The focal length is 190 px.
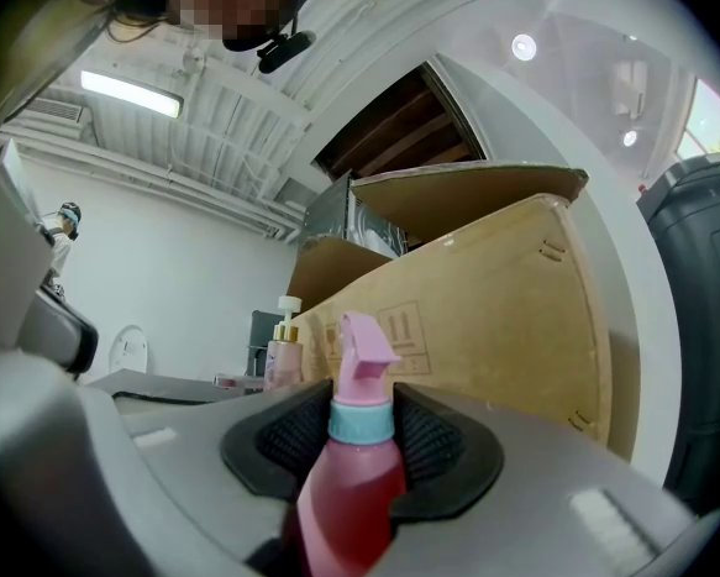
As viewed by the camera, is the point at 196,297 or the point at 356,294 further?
the point at 196,297

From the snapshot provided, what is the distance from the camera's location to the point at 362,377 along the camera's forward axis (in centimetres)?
8.6

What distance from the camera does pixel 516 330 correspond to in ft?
0.347

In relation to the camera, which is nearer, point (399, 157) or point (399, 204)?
point (399, 204)

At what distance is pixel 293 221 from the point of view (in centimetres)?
236.7

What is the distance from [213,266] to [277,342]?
7.810 feet

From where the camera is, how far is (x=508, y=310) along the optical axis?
0.367ft

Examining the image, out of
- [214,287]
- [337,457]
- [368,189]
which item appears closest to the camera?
[337,457]

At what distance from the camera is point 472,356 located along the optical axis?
4.98 inches

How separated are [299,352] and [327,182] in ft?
6.438

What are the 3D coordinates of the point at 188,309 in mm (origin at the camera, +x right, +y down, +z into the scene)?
(-1904, 221, 1640)

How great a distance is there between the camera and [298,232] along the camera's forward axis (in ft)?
8.135

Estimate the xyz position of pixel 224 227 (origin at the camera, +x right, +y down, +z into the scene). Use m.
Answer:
(-1.794, -0.809, 2.105)

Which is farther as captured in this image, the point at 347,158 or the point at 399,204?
the point at 347,158

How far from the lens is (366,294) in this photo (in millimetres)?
219

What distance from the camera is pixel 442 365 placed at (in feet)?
0.468

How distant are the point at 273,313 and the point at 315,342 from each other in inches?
91.65

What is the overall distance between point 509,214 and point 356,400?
16.3cm

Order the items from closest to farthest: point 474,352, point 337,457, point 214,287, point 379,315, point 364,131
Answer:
1. point 337,457
2. point 474,352
3. point 379,315
4. point 364,131
5. point 214,287

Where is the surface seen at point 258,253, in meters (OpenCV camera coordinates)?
(-1.397, -0.483, 2.385)

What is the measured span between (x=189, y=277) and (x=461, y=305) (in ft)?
8.467

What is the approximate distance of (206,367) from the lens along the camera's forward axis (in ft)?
5.316

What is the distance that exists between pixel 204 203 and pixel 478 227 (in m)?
2.834
